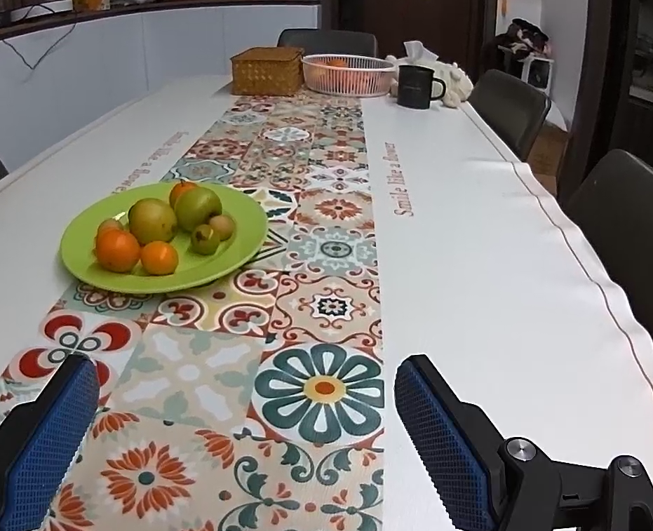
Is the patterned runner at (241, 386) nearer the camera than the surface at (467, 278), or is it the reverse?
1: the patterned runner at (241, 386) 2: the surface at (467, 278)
1
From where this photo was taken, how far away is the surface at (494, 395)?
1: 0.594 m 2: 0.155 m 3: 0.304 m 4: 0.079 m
3
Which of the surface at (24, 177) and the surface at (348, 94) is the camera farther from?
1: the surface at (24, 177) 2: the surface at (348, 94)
2
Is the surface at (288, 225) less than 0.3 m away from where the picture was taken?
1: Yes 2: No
2
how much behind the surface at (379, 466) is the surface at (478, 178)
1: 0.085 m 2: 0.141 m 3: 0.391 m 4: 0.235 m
3
